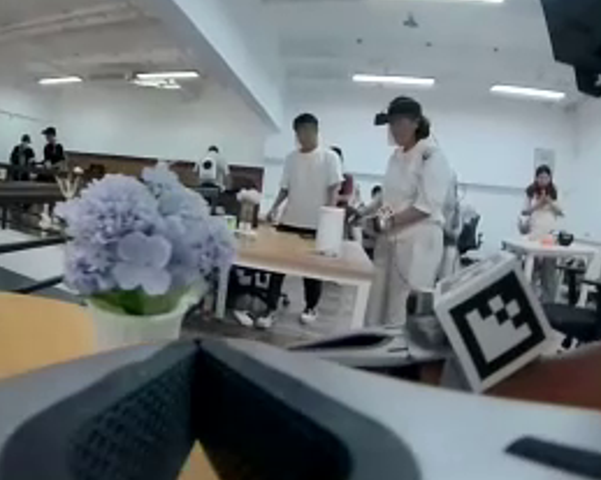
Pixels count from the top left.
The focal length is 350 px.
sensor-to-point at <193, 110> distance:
5.47m
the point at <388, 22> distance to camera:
4.17m
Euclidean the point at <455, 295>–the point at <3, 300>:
0.83m
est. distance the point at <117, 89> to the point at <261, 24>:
3.20m
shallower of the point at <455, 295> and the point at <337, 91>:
The point at <455, 295>
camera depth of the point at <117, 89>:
5.19m
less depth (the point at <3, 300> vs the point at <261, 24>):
The point at <3, 300>
